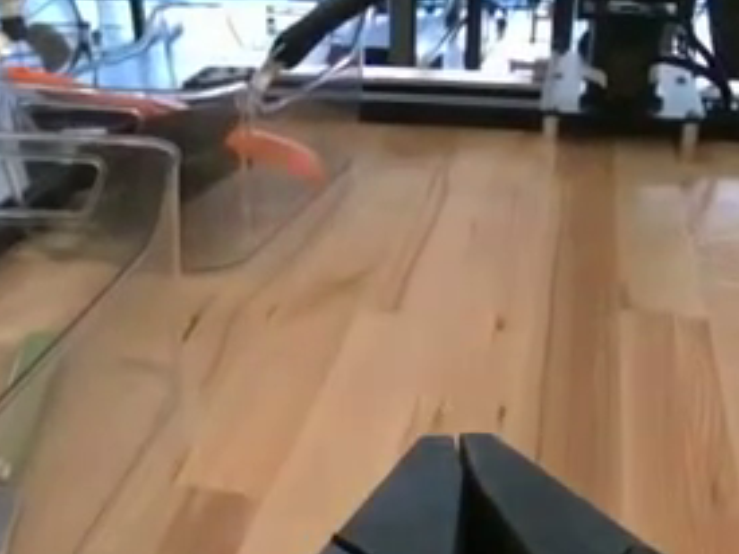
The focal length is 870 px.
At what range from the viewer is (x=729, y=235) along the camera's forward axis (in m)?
0.53

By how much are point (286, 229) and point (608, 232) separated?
0.20m

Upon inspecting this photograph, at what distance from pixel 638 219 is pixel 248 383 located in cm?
28.8

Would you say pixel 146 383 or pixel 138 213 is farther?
pixel 138 213

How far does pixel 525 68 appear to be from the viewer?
824 millimetres

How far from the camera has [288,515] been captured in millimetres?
316

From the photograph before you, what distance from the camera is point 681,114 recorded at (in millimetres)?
681

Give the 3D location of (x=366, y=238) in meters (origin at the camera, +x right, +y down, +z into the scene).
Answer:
(-0.001, -0.023, 0.538)

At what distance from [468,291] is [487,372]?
0.08 meters

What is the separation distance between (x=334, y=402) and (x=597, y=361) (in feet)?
0.41

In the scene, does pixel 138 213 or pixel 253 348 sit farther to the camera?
pixel 138 213

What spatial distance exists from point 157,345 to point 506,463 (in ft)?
1.17

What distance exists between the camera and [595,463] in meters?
0.34

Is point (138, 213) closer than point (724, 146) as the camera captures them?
Yes

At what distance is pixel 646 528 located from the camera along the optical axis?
30.6 centimetres

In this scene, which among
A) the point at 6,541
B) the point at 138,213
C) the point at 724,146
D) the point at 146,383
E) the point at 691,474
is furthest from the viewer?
the point at 724,146

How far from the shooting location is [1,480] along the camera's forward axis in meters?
0.34

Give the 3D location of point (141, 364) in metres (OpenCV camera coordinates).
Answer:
(-0.107, 0.041, 0.410)

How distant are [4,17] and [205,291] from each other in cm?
412.2

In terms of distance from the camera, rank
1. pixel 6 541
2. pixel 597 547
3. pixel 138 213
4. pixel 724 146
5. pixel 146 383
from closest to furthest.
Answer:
pixel 597 547 < pixel 6 541 < pixel 146 383 < pixel 138 213 < pixel 724 146

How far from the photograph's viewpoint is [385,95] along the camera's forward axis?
0.76m

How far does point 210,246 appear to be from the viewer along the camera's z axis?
1.733 ft

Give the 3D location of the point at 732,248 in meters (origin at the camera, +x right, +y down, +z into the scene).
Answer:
(0.215, -0.016, 0.513)
